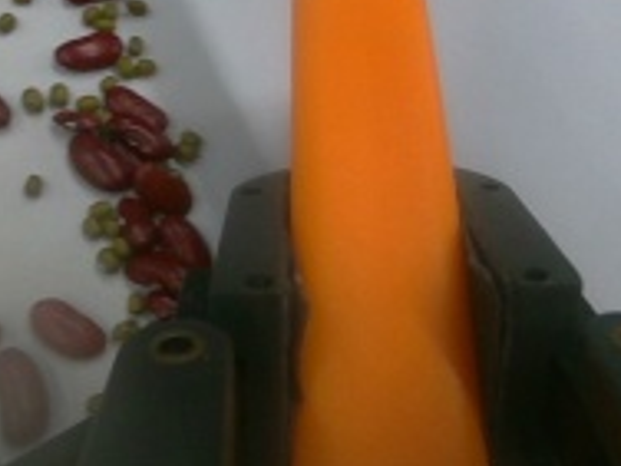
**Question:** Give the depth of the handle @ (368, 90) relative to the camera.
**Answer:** ~3.5 inches

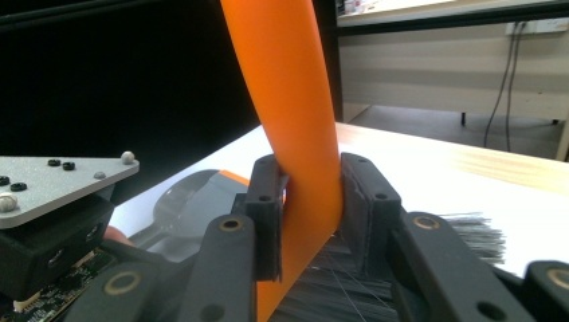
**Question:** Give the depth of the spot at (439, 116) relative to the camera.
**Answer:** ~62.2 inches

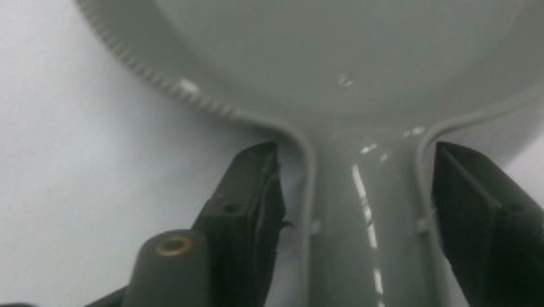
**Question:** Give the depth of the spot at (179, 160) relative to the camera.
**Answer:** ~5.3 inches

